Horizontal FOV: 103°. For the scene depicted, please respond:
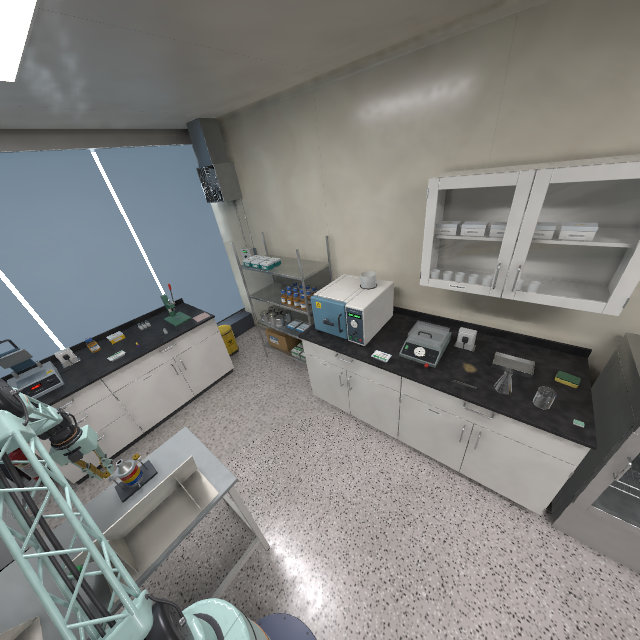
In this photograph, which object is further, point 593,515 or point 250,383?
point 250,383

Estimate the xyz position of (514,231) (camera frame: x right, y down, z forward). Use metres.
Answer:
(0.945, -0.430, 1.224)

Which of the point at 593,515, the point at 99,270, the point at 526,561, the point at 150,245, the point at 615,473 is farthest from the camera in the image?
the point at 150,245

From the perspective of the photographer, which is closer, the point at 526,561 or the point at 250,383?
the point at 526,561

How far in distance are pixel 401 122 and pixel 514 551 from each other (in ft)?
8.706

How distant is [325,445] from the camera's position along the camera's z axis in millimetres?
2176

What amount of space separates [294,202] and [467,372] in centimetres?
200.5

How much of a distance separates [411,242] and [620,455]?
1.541 meters

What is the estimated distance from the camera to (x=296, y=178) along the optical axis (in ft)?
7.296

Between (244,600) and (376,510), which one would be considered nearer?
(244,600)

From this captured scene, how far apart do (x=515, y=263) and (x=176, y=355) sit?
9.051 ft

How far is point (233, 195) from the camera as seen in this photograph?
268.1cm

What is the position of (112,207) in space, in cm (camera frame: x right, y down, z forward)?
(-198.6, -107.7, 241.1)

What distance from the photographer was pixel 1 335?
206.3cm

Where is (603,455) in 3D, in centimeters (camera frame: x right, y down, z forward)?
(135.5, 64.7, 120.4)

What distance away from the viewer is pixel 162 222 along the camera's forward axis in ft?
9.068

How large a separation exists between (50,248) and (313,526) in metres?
3.062

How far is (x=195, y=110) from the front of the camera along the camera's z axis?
2.057 metres

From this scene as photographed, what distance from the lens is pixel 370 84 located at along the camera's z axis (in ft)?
5.121

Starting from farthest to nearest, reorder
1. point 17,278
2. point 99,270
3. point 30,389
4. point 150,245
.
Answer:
point 150,245, point 99,270, point 17,278, point 30,389

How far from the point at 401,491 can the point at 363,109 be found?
263.1 cm

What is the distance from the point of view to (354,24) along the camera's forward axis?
3.635ft

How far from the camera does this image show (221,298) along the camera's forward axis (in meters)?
3.546
